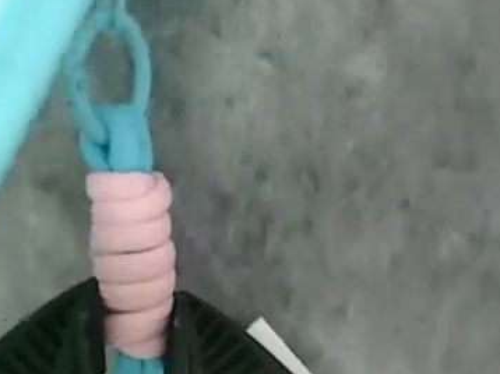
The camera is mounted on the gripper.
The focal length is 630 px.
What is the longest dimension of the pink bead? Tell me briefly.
3.6 cm end to end.
